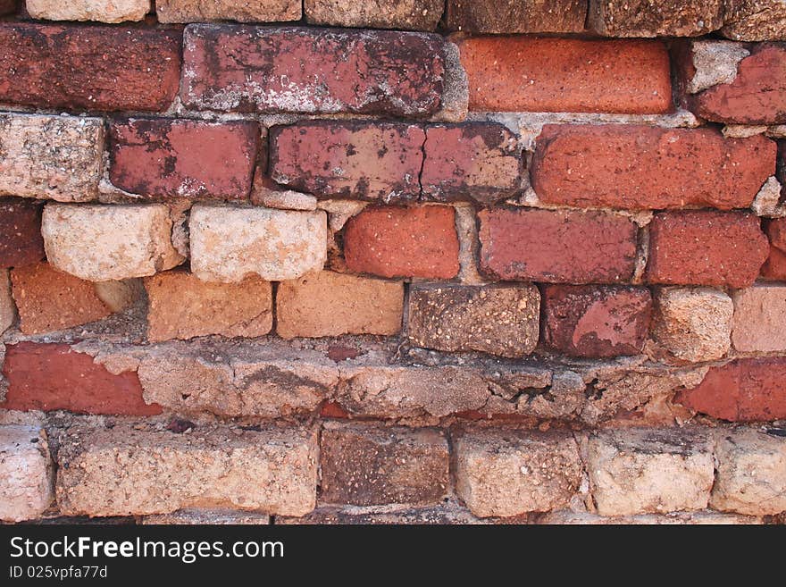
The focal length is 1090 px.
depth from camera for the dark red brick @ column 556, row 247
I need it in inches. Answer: 36
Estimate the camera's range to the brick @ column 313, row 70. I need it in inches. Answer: 34
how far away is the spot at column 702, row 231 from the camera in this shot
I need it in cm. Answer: 92
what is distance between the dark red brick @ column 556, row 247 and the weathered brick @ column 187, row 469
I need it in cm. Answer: 37
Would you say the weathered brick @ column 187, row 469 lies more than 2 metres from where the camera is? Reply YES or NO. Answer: NO.
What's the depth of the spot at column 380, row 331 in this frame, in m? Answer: 0.98
